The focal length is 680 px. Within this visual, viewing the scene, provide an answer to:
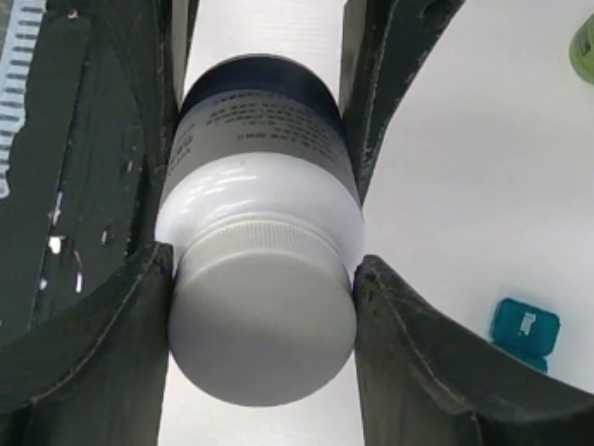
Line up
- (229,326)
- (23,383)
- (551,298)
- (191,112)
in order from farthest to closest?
(551,298) → (191,112) → (229,326) → (23,383)

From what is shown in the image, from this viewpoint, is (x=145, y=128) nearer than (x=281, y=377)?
No

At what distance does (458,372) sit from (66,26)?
1.614ft

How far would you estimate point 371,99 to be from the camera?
0.178 meters

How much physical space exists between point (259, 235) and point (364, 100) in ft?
0.207

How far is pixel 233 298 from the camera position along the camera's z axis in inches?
5.29

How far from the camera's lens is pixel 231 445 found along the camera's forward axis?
467 millimetres

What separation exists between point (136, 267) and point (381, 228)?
1.169 ft

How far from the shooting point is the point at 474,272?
46.7 centimetres

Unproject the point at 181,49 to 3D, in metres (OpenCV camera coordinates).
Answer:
(-0.034, -0.051, 0.194)

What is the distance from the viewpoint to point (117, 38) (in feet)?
0.538

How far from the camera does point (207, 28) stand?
19.64 inches

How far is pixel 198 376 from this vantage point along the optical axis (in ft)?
0.467

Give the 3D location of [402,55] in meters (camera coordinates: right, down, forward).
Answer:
(0.026, -0.042, 0.168)

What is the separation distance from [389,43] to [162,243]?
0.241 ft

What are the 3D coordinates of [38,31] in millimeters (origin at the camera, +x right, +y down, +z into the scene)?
(-199, -147, 505)

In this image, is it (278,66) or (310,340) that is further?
(278,66)

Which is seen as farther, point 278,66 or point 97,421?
point 278,66

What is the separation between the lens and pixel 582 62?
460mm

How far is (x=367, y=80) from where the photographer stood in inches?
6.91

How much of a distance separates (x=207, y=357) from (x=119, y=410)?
1.70 inches

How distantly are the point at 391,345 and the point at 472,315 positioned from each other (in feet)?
1.247

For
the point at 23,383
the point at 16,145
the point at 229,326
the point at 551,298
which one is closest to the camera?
the point at 23,383
